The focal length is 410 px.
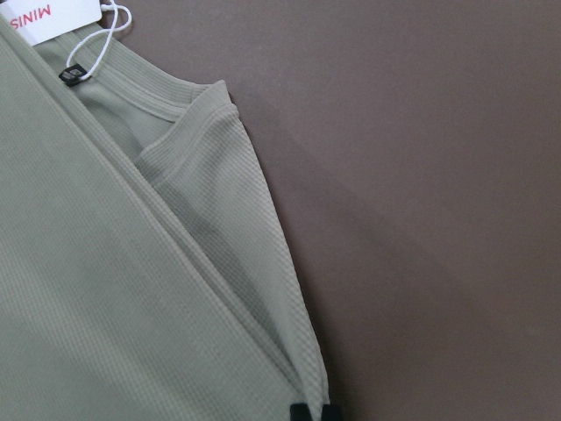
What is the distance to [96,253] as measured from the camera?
21.3 centimetres

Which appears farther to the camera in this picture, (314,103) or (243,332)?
(314,103)

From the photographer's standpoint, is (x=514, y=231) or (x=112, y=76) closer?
(x=514, y=231)

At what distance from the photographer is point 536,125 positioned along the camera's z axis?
0.200 m

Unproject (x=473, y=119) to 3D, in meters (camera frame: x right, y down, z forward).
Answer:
(0.098, -0.045, 0.206)

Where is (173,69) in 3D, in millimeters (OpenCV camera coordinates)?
(-63, -82, 239)

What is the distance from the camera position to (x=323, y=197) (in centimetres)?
21.0

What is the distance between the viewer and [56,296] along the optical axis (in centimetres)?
21.2

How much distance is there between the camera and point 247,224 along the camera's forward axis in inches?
7.93

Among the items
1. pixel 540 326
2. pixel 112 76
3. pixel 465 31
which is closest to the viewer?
pixel 540 326

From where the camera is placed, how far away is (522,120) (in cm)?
20.2

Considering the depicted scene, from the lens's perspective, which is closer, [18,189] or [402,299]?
[402,299]

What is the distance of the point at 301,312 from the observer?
0.169 m

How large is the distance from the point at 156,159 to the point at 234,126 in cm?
4.8

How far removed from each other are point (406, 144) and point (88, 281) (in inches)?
7.05

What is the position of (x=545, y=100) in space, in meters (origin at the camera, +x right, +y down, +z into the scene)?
(0.132, -0.054, 0.201)

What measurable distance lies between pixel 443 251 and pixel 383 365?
62mm

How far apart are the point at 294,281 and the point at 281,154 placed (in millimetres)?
73

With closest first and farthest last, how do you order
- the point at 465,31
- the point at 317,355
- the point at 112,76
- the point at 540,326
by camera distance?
the point at 317,355, the point at 540,326, the point at 465,31, the point at 112,76

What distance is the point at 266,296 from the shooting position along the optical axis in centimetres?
18.9

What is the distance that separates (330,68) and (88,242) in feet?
0.523

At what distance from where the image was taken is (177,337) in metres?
0.185

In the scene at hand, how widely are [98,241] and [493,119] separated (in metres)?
0.213
